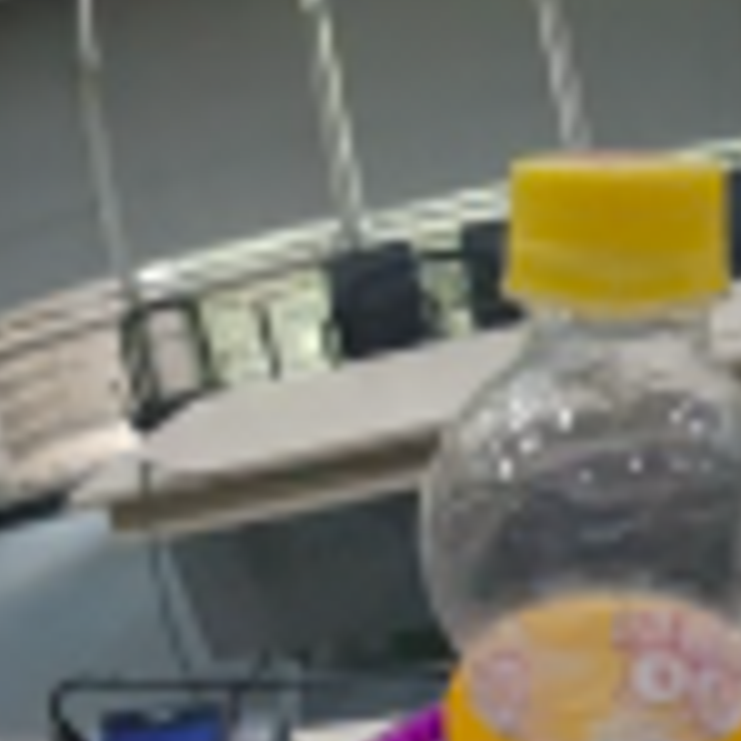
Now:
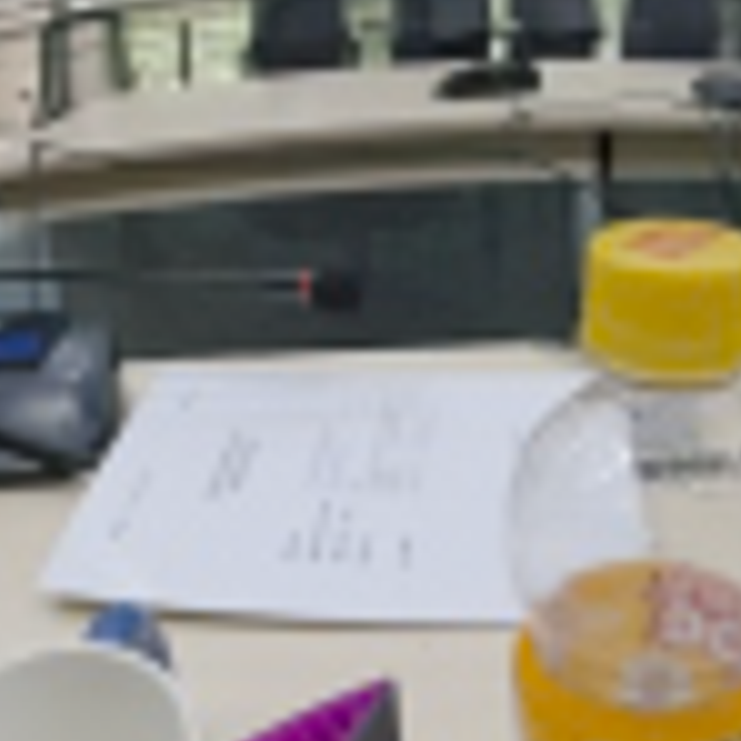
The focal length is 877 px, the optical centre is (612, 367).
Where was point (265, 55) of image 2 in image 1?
[347, 324]
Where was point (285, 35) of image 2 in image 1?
[363, 303]
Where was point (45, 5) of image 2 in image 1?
[118, 296]
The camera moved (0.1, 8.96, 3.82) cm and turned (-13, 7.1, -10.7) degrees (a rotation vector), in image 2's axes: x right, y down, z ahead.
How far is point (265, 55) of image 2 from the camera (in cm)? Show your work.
In image 1: (347, 324)
Lens distortion: too large to triangulate
Estimated depth ≈ 397.9 cm
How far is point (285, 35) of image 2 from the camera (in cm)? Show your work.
In image 1: (363, 303)
Lens distortion: too large to triangulate
Estimated depth ≈ 398.0 cm
